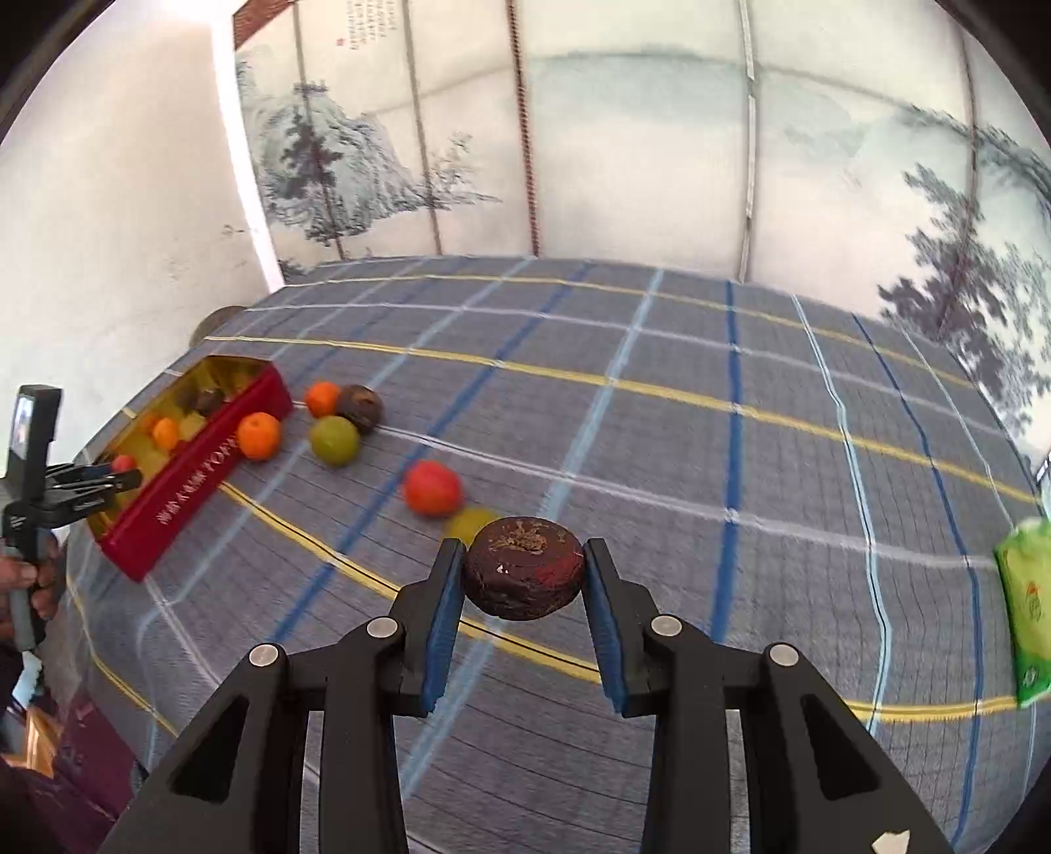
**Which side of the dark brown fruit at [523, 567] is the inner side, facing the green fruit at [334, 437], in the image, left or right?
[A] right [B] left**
B

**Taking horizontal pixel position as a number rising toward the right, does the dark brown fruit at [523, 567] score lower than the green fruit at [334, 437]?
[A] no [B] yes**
A

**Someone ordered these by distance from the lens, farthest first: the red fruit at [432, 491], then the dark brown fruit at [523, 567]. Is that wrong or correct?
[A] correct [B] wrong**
A

